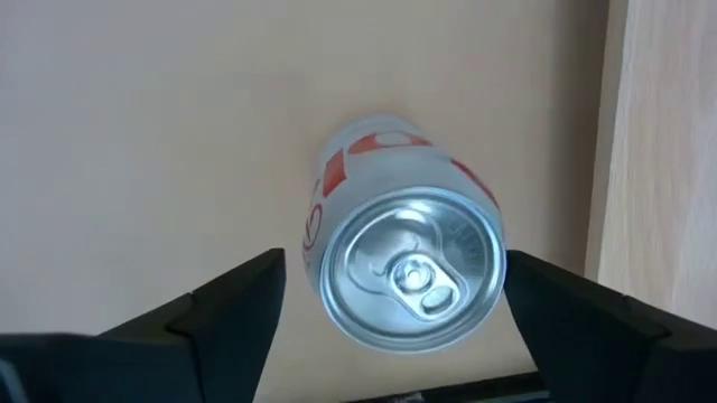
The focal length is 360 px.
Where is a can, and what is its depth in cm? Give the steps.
Location: (404, 247)
Edges: (308, 216), (504, 258)
Span in pixels = √((504 − 308)² + (258 − 216)²) = 200 px
True span ≈ 6.0 cm
Distance = focal length × true span / span in pixels = 360 × 6.0 / 200 = 10.8 cm
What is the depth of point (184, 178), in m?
0.20
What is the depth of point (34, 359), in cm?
3.4
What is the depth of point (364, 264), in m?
0.10
